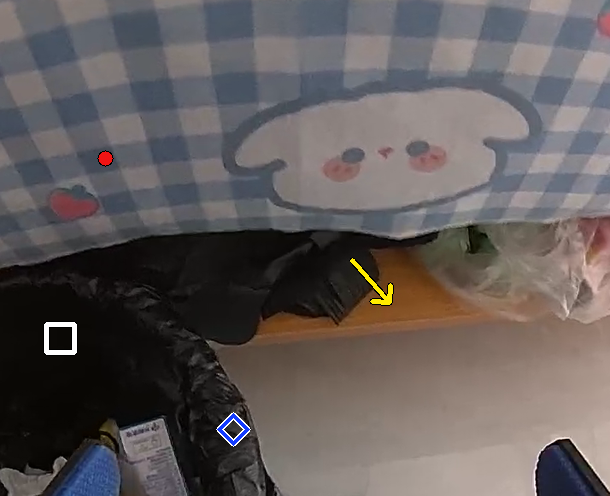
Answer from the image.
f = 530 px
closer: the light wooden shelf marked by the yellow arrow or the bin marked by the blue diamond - The bin.
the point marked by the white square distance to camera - 328 millimeters.
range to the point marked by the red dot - 201 millimeters.
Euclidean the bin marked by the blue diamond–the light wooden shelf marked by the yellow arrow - 183 millimeters.
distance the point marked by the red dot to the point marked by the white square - 182 millimeters.
